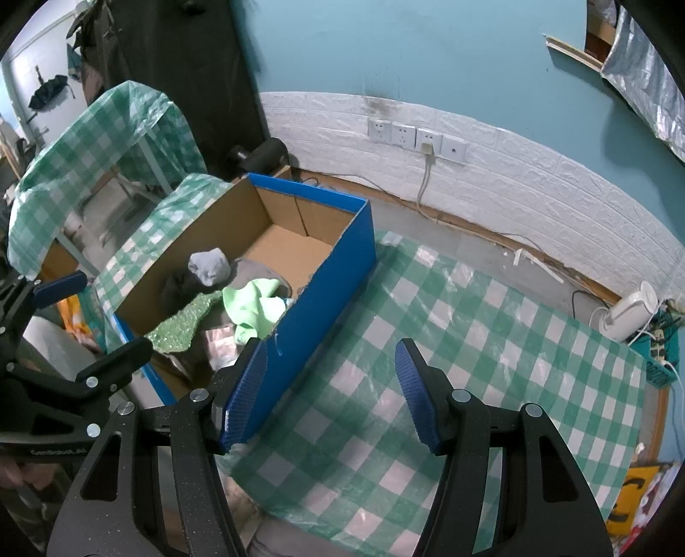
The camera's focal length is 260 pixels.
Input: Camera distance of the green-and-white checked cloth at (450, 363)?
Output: approx. 29.8 centimetres
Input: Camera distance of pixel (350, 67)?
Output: approx. 62.9 centimetres
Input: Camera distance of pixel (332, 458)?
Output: approx. 24.6 centimetres
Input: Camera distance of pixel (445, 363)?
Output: approx. 29.9 centimetres
